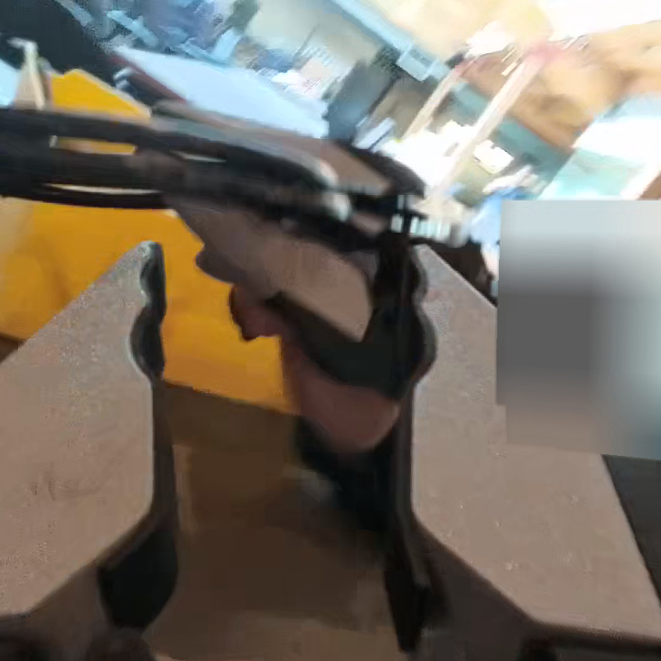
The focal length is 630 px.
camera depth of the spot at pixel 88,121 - 0.13 m
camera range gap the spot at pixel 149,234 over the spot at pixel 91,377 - 0.21 m
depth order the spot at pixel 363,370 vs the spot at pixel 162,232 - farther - The spot at pixel 162,232
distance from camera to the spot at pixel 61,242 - 0.29 m
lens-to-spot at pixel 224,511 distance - 0.32 m
